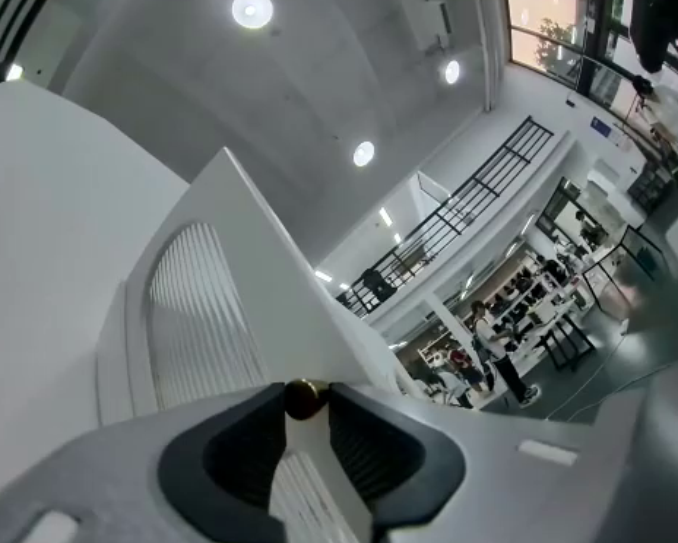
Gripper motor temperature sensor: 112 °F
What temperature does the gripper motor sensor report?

The gripper motor sensor reports 112 °F.

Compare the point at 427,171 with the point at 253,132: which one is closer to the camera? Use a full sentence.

Weighing the point at 427,171 against the point at 253,132 for camera distance, the nearer is the point at 253,132.

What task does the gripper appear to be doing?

Pulling a cabinet door by its knob

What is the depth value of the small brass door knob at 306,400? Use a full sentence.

From the viewpoint of this photo, the small brass door knob at 306,400 is 0.1 m away.

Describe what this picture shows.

A gripper with black fingers is closed around a small brass-colored knob in front of a white panel with a ribbed, arched inset, with people and tables in a large, high-ceilinged room behind.

